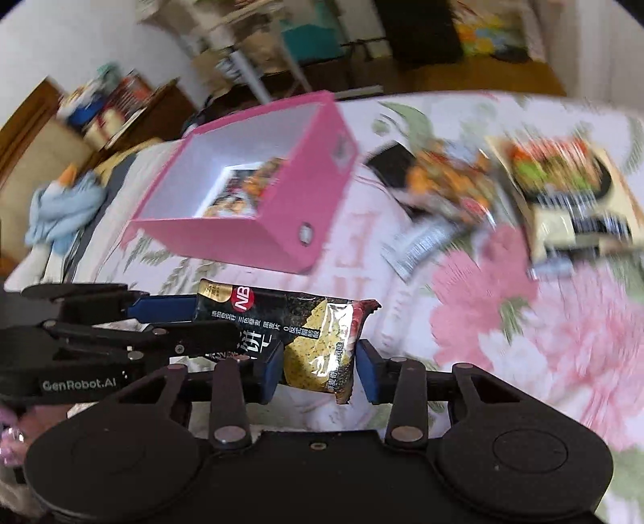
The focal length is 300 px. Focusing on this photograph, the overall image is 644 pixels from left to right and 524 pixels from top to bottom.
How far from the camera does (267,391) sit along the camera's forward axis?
0.098 meters

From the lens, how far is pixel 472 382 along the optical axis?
0.081m

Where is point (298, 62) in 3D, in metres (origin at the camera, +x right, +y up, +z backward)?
(-0.090, 1.052, -1.184)

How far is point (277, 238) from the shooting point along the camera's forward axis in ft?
0.935

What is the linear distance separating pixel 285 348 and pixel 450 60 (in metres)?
1.628

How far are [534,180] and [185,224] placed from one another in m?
0.368

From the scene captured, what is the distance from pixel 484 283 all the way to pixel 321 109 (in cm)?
25.4

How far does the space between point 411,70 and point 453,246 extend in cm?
140.7

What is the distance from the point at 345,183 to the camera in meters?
0.377

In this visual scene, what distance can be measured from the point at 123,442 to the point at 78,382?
7.3 cm

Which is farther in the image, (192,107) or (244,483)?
(192,107)

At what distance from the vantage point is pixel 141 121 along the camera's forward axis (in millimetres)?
1006

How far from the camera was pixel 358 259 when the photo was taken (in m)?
0.323

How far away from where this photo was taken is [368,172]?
0.374 metres

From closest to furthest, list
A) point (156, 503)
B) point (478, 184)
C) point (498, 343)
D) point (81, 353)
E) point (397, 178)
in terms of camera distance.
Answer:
point (156, 503) < point (81, 353) < point (498, 343) < point (478, 184) < point (397, 178)

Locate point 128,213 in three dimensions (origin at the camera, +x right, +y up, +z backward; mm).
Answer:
(-519, 183, -696)

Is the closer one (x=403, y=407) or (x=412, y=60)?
(x=403, y=407)

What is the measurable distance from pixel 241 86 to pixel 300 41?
1.780 ft

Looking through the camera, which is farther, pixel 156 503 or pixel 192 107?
pixel 192 107

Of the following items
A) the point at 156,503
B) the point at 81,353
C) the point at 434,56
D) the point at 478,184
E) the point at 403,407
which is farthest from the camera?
the point at 434,56

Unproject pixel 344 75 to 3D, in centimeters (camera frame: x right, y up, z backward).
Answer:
(13.1, 98.3, -120.7)

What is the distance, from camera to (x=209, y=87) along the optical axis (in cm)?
154.4

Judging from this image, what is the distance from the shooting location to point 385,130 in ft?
1.297
